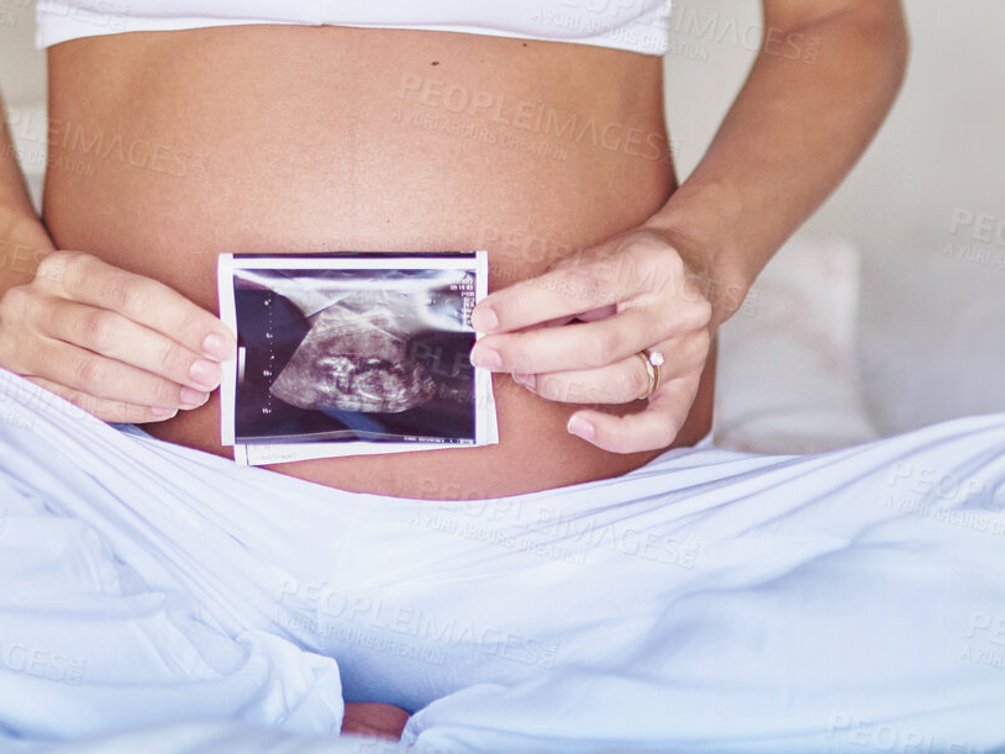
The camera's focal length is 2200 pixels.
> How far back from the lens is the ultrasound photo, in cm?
91.1
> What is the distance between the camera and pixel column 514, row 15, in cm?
105.1
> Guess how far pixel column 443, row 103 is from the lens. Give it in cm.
103.7
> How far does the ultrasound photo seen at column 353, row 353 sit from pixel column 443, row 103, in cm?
16.9
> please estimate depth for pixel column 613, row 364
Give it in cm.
93.0
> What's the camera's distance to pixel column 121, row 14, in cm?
103.5
